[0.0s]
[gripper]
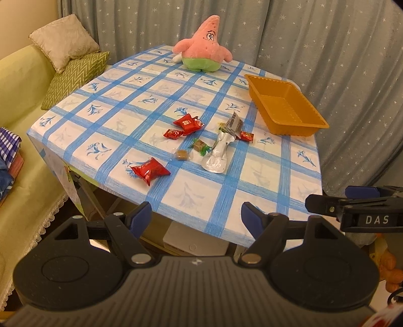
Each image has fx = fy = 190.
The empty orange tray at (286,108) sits 61.1 cm from the camera.
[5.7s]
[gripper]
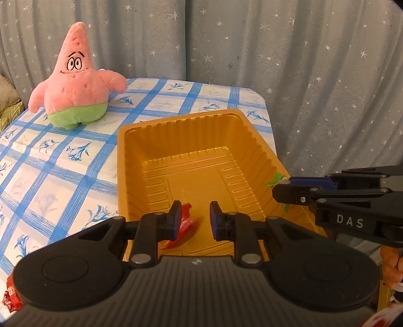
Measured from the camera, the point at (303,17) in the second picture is 39.5 cm away.
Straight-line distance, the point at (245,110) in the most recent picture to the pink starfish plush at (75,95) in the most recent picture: 40.5 cm.
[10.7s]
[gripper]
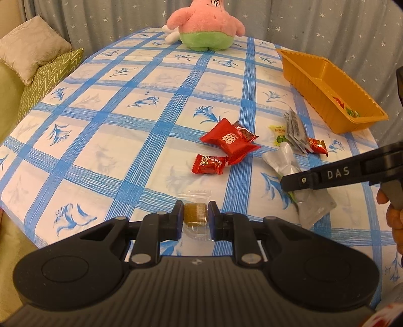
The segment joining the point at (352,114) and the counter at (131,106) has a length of 48.9 cm.
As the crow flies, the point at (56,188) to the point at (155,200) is 14.2 cm.
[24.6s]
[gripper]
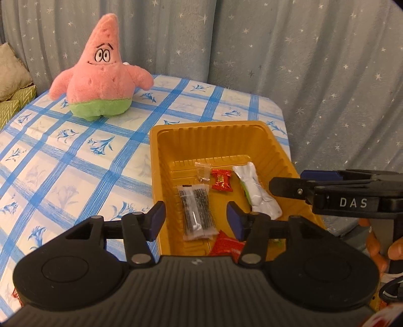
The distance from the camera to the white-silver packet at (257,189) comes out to 28.7 cm.
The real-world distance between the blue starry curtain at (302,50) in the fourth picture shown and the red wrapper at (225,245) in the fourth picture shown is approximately 59.5 cm.
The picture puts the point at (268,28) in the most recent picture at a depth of 46.3 cm.
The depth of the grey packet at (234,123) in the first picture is 45.6 cm.
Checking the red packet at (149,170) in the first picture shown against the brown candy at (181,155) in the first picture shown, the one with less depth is the red packet.
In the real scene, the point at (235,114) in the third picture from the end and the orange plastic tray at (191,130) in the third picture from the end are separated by 8.4 cm, point to point.
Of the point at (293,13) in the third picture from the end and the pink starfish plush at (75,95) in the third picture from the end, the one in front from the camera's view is the pink starfish plush at (75,95) in the third picture from the end.
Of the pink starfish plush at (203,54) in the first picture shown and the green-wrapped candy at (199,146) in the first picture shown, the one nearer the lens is the green-wrapped candy.
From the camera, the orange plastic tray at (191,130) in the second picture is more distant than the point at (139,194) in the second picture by 7.6 cm.
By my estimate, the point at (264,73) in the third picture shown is 41.8 cm from the camera.
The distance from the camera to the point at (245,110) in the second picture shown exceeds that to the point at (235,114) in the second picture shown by 14.3 cm.
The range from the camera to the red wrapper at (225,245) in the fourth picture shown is 22.1 cm.
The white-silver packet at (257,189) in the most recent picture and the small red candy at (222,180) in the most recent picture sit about 6.0 cm from each other.
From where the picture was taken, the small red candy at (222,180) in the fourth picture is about 29.9 cm away.
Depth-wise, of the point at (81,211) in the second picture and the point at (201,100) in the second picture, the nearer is the point at (81,211) in the second picture.
